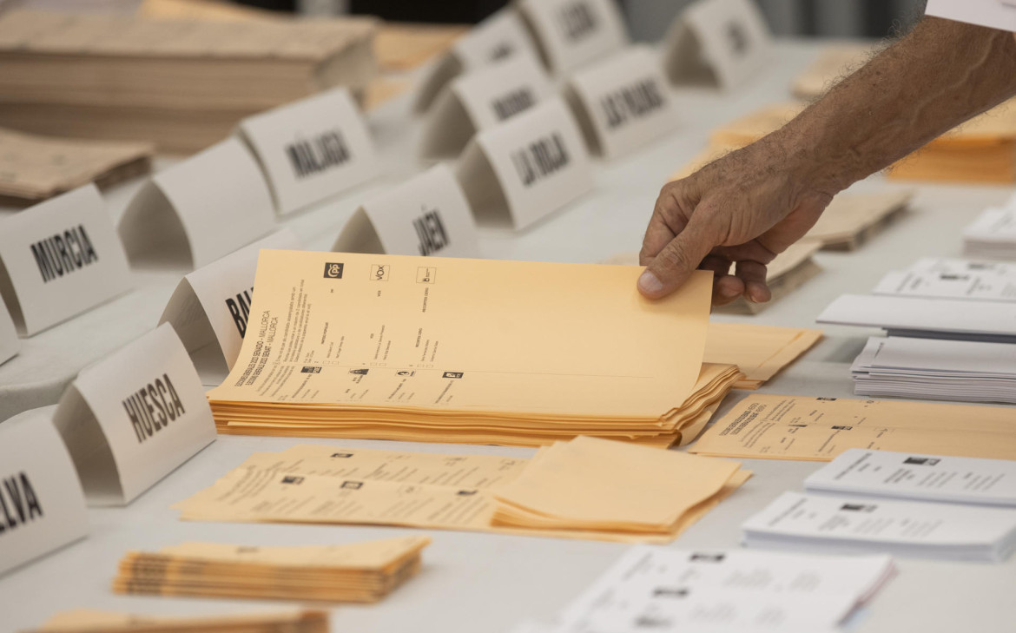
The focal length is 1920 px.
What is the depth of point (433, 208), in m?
1.38
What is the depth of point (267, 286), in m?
1.20
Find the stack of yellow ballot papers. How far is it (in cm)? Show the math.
Pixel: (478, 490)
Edge pixels: (174, 506), (747, 478)
Apparent size = √((747 − 174)² + (506 − 478)²) = 574 px
True size ≈ 31.0 cm
Distance from the camera = focal length × true size ÷ apparent size = 1920 × 31.0 ÷ 574 = 103.7 cm
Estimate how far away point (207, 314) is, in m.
1.18
